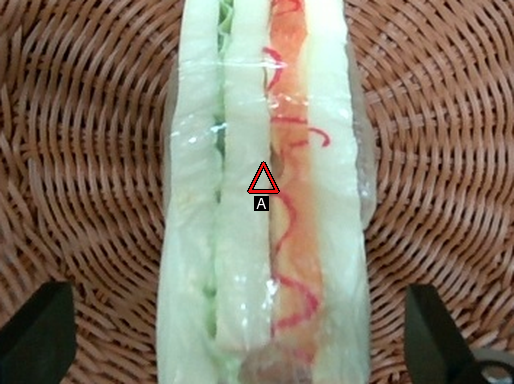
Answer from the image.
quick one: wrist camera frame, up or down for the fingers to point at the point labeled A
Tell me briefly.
Up, toward the point labeled A.
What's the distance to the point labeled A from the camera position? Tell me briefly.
Looks like 0.141 m.
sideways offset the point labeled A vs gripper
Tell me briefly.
0.007 m to the right or so.
